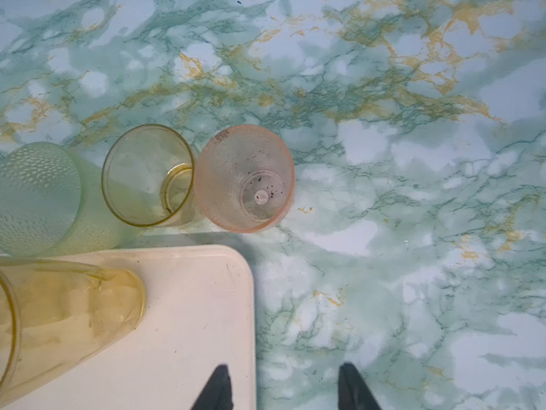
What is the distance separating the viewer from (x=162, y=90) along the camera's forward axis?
33.1 centimetres

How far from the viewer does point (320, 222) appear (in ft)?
0.95

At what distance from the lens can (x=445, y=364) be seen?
0.26 metres

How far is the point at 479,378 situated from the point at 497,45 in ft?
0.93

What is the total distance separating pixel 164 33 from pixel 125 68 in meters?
0.06

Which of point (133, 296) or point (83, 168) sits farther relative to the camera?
point (133, 296)

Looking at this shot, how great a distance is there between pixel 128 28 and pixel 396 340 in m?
0.40

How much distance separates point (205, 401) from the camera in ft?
0.25

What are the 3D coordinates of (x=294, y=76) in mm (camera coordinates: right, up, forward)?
(22, 122, 317)

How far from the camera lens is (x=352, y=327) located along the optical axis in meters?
0.27

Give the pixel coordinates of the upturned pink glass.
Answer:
(244, 180)

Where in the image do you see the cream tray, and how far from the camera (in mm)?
(122, 391), 286 mm

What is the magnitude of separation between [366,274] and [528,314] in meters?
0.13

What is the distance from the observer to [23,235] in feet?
0.71

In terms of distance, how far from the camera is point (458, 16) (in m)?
0.31

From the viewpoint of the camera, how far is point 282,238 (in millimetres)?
293

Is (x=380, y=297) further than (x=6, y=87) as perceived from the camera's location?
No

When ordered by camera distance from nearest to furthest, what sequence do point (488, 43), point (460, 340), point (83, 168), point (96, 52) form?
point (83, 168), point (460, 340), point (488, 43), point (96, 52)

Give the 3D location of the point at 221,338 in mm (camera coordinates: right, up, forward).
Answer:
(-46, -113, 283)
